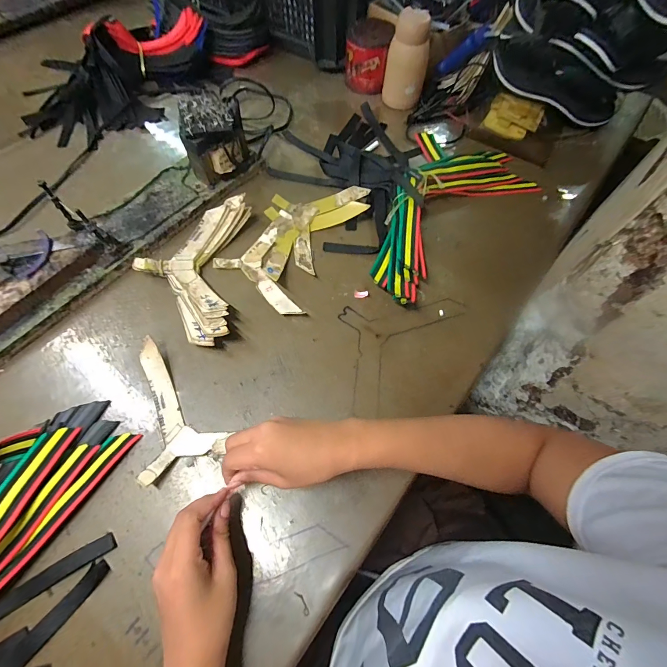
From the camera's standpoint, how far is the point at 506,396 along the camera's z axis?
504 mm

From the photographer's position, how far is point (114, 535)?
13.35 inches

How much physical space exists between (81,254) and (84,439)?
0.246m

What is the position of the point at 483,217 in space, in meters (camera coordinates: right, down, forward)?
(0.247, -0.191, 0.550)

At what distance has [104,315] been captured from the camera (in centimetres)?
45.3

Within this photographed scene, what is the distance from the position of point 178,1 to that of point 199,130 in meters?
0.521

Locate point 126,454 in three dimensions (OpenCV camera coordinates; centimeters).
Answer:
(-23.2, 13.5, 37.4)

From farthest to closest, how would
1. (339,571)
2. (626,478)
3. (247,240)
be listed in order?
(247,240) > (339,571) > (626,478)

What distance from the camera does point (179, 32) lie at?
70.0 cm

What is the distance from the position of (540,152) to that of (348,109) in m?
0.389

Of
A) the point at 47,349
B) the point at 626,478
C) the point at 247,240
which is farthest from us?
the point at 247,240

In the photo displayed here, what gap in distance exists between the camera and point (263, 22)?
0.761m

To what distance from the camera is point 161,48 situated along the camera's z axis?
2.303 feet

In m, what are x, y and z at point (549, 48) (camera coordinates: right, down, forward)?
(0.366, -0.482, 0.566)

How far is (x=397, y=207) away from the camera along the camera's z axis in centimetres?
51.6

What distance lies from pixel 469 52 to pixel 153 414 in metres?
0.859

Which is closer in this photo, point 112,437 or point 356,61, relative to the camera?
point 112,437

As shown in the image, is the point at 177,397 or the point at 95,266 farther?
the point at 95,266

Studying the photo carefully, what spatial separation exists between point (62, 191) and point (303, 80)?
54.1 cm

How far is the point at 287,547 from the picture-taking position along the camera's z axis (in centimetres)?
33.7

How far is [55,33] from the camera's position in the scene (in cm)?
88.0

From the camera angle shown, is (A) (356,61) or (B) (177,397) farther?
(A) (356,61)

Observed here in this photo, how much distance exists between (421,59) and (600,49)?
0.906 feet
